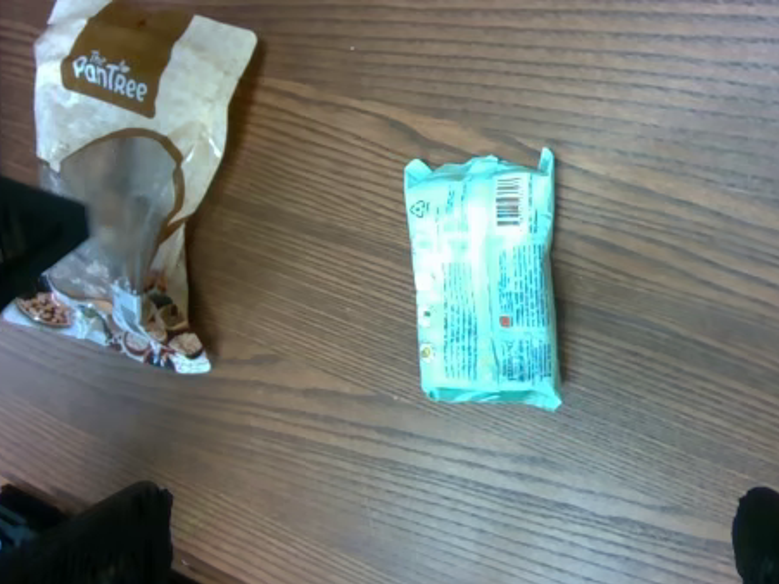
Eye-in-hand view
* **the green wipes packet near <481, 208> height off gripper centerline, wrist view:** Up by 0.1 inches.
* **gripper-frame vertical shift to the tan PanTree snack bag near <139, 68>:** Up by 2.5 inches.
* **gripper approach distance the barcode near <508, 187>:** 7.7 inches.
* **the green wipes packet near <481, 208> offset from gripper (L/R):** Right by 0.2 inches.
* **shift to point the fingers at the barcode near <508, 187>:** Right by 0.8 inches, then up by 0.5 inches.
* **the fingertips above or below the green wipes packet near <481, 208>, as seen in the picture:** Below.
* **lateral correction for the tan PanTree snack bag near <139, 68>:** Left.
